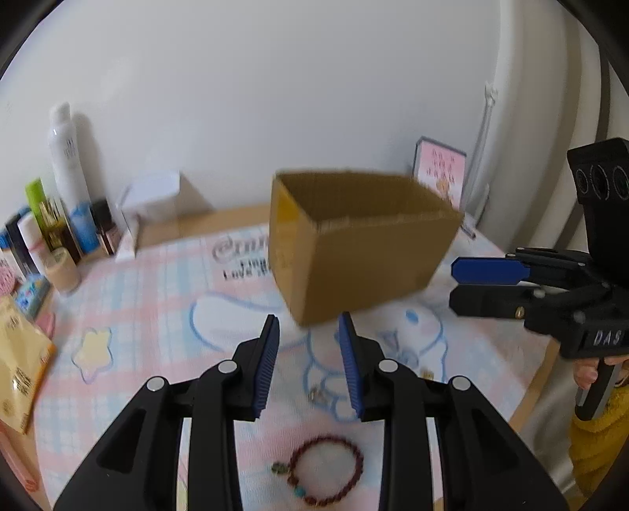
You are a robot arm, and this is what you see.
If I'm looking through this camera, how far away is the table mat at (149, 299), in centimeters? 22.5 cm
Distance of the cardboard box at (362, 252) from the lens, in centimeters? 18.1 cm
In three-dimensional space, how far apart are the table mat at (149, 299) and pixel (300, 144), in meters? 0.340 m
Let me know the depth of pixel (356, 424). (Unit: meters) 0.162 m
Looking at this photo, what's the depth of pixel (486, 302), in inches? 3.9 in
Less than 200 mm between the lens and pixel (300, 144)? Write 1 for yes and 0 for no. 0
